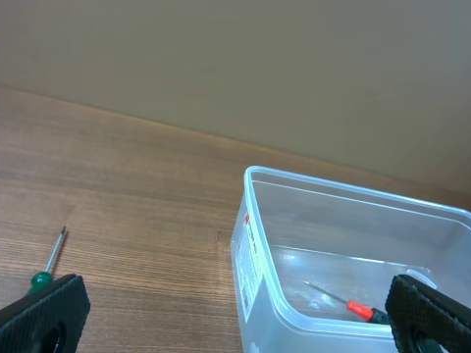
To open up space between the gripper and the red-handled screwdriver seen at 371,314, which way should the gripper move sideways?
left

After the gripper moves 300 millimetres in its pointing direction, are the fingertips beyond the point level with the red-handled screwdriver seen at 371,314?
yes

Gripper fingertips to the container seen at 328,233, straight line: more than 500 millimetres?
no

